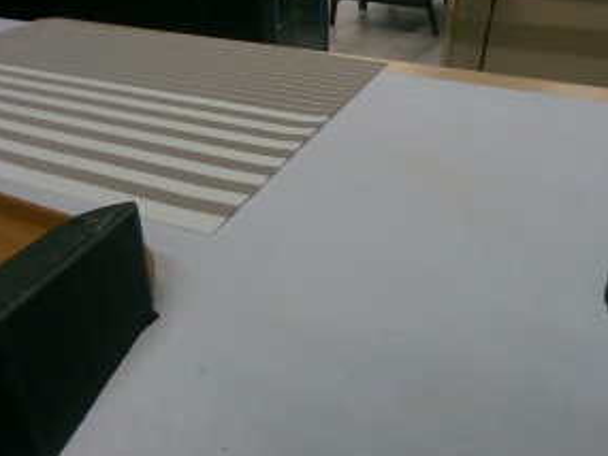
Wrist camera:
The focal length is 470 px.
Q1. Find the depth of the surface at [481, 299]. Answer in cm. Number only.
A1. 19

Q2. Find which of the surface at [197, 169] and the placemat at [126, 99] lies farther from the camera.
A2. placemat at [126, 99]

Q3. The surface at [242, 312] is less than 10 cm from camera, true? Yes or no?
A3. No.

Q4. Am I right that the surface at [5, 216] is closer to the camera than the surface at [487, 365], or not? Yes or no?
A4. No.

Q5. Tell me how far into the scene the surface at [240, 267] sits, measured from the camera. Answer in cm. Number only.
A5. 21

